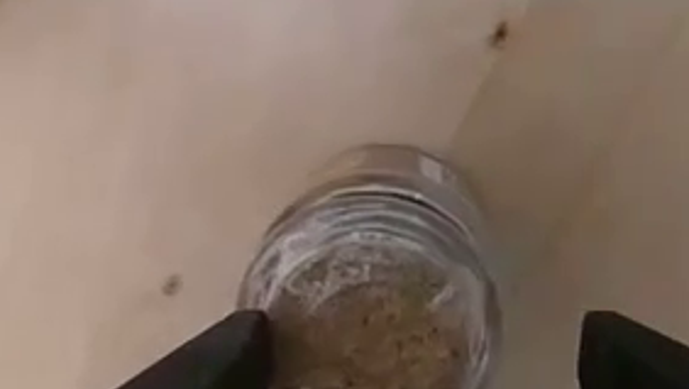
**Nearer to camera: the surface at (387, 267), or the surface at (174, 113)?**
surface at (387, 267)

**Can you estimate how far the surface at (387, 267) is from the surface at (174, 113) (cm)? Leave out the unit.**
7.1

**Compute the norm of the vector from the surface at (343, 128) to the surface at (458, 64). (in cm) Leave out the unit.**
2.6

**The surface at (343, 128) closer than 10 cm to the lens?**
no

**From the camera's point of view, is the surface at (414, 150) more than 10 cm away?**
yes

**does the surface at (91, 62) exceed 10 cm in distance from the camera**
yes

